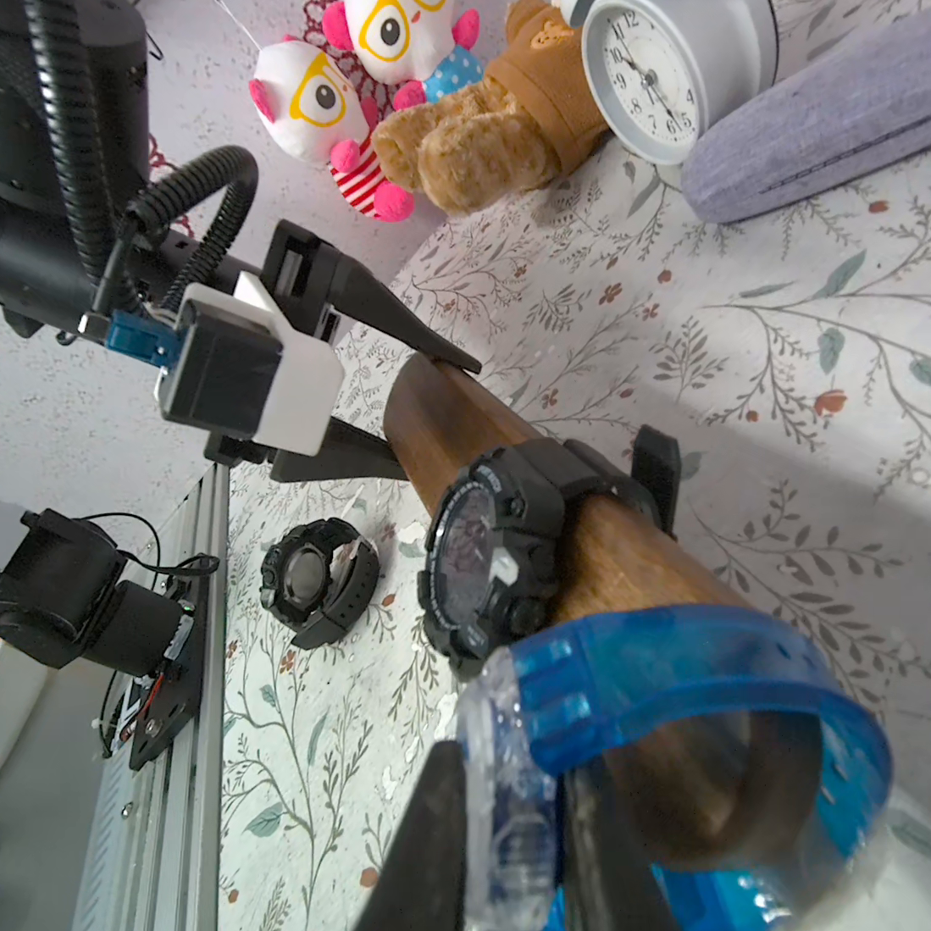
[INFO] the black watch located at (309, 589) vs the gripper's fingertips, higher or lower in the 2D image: Higher.
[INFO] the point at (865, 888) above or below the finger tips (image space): Below.
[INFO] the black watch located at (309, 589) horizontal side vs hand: Left.
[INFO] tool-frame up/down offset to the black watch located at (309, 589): 15.7 cm down.
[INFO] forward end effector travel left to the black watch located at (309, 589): 23.9 cm.
